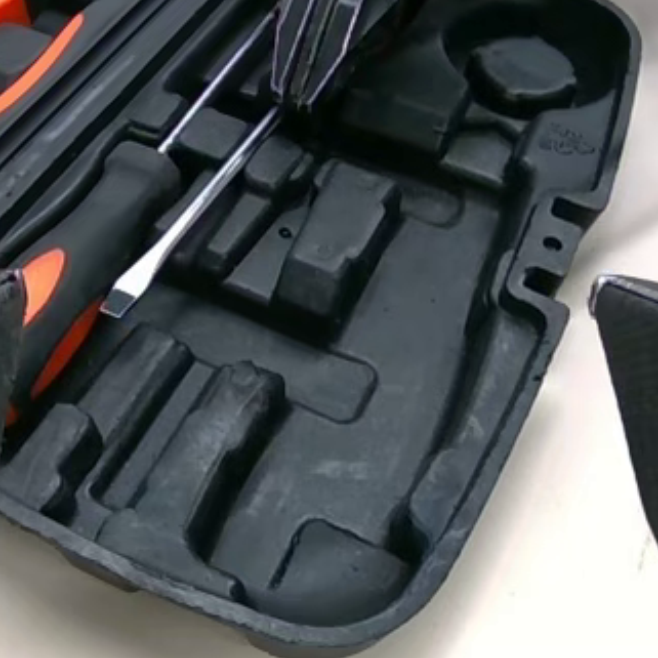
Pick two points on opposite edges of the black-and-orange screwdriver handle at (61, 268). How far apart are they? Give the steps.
Physical span ~ 2.1 cm
Edges: (31, 249), (104, 296)
Span in the image = sqrt((104 - 31)**2 + (296 - 249)**2) = 87 px
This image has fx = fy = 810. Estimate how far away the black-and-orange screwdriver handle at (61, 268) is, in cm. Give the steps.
Depth = focal length * physical span / span in the image = 810 * 2.1 / 87 = 19.6 cm
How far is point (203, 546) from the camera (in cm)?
17.9
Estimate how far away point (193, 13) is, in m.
0.249
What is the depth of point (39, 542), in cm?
19.5
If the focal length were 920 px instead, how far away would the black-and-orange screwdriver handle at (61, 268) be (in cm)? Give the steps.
Depth = focal length * physical span / span in the image = 920 * 2.1 / 87 = 22.2 cm
